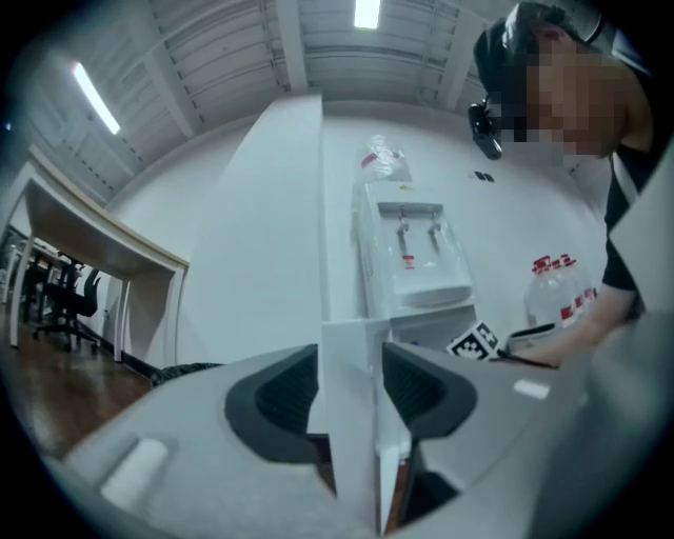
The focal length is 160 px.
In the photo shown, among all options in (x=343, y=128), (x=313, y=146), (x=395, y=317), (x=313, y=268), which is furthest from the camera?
(x=343, y=128)

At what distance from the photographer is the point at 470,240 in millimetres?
771

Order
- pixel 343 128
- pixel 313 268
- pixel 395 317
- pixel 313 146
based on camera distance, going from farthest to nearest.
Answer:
pixel 343 128
pixel 313 146
pixel 313 268
pixel 395 317

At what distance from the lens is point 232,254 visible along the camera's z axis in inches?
18.75

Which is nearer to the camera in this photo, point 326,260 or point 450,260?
point 450,260

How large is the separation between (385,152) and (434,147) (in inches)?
34.60

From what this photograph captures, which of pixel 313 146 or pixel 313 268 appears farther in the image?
pixel 313 146

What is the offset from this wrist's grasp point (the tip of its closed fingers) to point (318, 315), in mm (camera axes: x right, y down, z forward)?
(-74, 74, 300)

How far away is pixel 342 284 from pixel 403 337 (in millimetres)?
364

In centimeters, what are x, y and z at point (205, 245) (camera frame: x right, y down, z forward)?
(-52.3, -8.4, 49.2)

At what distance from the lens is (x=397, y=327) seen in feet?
1.24

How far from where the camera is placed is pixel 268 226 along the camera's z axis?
1.677 feet

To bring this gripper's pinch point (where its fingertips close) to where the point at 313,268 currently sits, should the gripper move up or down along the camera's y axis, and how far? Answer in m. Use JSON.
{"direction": "up", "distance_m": 0.050}

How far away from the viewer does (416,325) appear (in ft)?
1.29

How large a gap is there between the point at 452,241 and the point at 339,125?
149.1cm

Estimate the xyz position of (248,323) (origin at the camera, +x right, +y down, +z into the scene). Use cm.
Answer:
(-26.9, 15.9, 39.6)

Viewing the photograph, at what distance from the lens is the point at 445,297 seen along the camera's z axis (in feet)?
1.19

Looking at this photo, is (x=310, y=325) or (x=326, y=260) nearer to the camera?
(x=310, y=325)

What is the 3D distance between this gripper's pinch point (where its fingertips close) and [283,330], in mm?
348

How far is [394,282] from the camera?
15.82 inches

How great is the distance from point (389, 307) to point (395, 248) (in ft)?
0.60

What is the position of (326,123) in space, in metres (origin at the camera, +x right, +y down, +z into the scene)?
(-0.156, -1.381, 1.205)

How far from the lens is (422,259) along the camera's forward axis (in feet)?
1.46

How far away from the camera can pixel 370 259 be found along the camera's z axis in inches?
20.29

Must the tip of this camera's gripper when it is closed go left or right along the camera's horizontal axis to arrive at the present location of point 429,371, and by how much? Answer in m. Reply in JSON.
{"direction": "right", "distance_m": 0.028}

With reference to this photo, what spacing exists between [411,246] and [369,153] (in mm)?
538

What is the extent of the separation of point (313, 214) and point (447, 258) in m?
0.46
